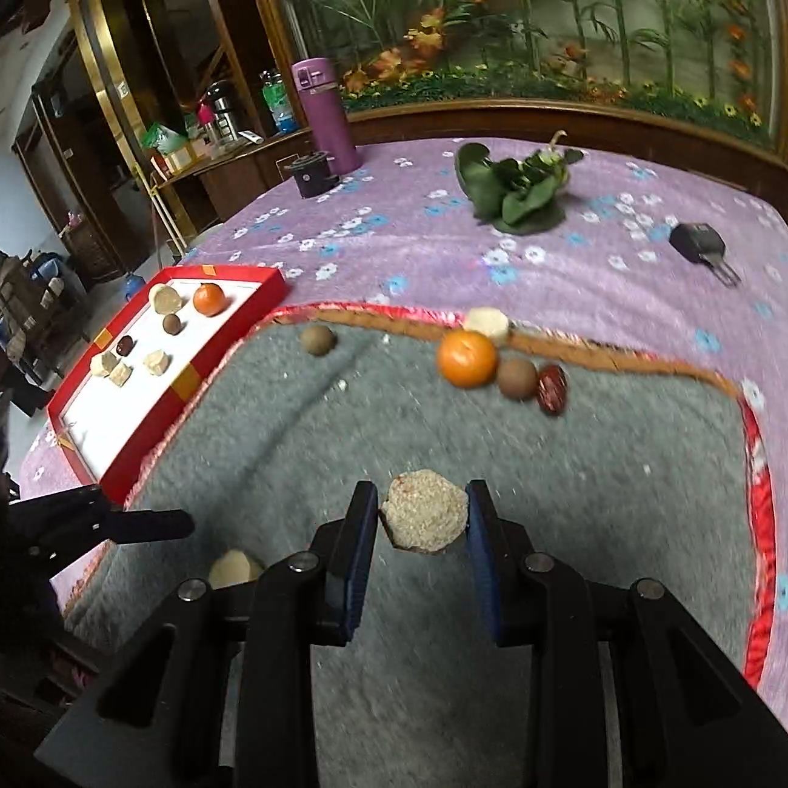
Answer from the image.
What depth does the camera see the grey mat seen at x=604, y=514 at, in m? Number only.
0.163
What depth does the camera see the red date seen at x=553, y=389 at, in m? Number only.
0.193
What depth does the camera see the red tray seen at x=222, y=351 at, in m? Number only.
0.280
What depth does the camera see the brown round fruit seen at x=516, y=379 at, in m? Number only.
0.198
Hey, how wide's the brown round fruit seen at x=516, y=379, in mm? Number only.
24
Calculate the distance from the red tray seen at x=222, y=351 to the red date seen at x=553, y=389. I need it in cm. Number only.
25.5
